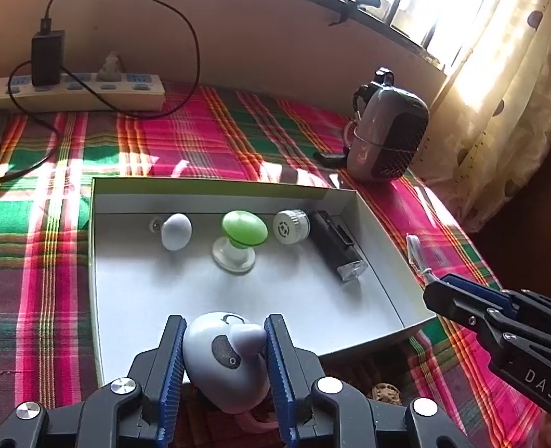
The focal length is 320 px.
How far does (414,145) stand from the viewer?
0.404 m

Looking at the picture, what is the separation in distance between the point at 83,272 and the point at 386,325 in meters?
0.235

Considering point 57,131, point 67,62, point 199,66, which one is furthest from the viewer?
point 199,66

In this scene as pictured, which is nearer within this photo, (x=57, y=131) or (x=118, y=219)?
(x=118, y=219)

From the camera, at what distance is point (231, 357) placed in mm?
101

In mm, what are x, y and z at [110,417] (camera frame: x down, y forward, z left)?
(45, 57, 37)

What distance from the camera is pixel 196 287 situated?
205mm

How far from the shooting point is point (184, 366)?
10.1 cm

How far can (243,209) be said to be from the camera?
0.271 metres

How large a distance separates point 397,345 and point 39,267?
273 mm

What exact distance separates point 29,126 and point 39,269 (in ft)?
0.683

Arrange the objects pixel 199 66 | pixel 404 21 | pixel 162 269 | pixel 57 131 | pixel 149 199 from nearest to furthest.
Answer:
pixel 162 269
pixel 149 199
pixel 57 131
pixel 199 66
pixel 404 21

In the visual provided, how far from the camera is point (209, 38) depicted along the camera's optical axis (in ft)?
1.429

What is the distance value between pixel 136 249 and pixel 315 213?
154mm

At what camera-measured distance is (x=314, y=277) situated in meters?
0.255

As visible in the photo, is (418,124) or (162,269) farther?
(418,124)

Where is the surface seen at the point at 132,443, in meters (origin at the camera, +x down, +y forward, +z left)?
(0.052, 0.057, 0.032)

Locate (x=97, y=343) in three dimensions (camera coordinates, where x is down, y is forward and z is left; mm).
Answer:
(54, 122, 80)

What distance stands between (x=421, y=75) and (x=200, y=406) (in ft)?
2.556

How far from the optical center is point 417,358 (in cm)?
23.5

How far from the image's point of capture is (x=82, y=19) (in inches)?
12.76

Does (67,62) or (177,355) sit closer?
(177,355)

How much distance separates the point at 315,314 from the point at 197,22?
43.7 centimetres
